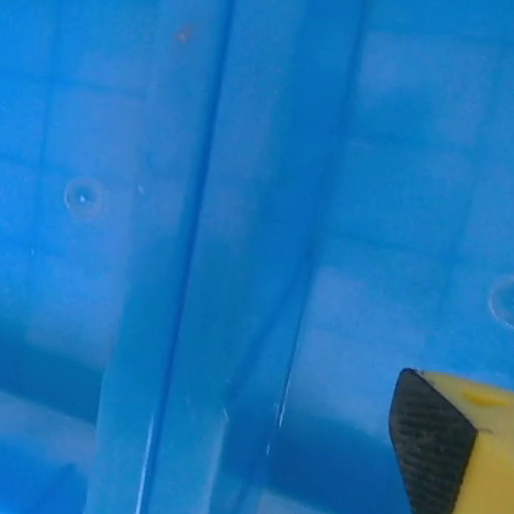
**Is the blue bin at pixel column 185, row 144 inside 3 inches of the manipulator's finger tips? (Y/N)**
Y

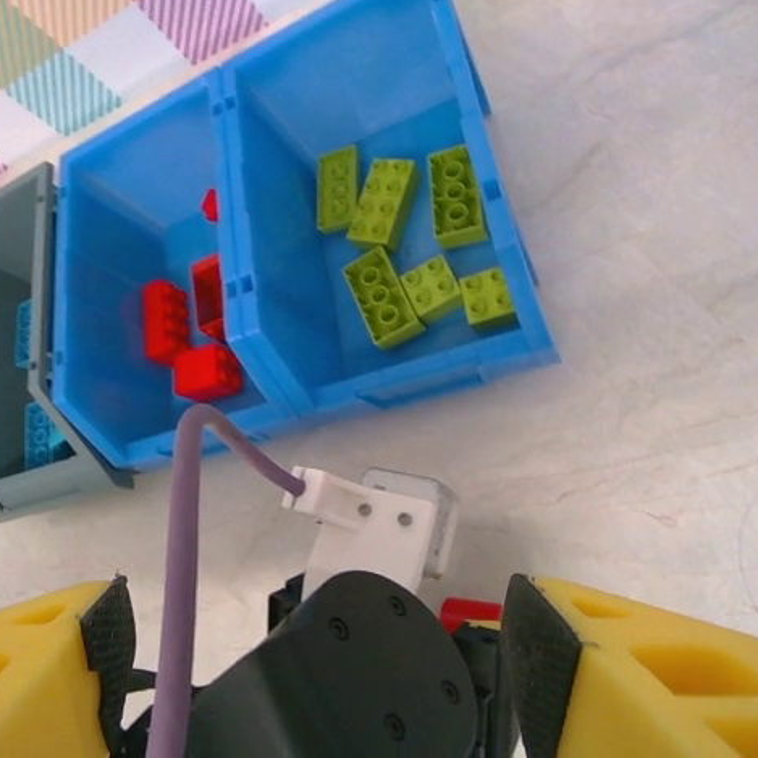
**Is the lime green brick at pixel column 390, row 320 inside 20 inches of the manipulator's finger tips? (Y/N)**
Y

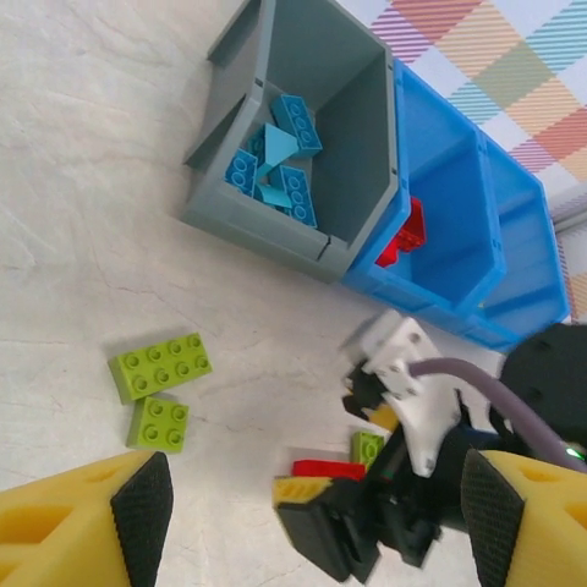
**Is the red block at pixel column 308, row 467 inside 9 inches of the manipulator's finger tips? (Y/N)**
N

